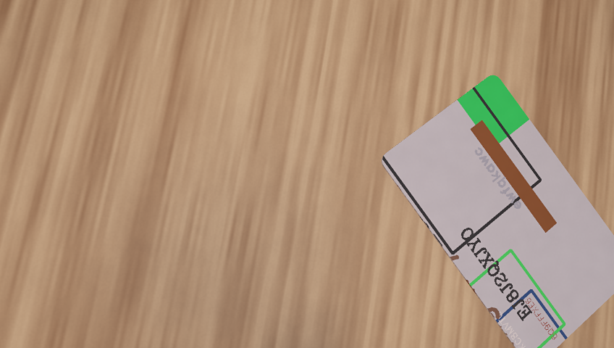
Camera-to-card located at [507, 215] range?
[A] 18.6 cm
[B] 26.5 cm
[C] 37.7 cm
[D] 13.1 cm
[A] 18.6 cm
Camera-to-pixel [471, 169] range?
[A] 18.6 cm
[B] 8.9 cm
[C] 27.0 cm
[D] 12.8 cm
[A] 18.6 cm
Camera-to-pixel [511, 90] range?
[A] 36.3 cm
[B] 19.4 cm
[B] 19.4 cm
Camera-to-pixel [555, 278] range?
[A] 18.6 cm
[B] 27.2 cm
[A] 18.6 cm
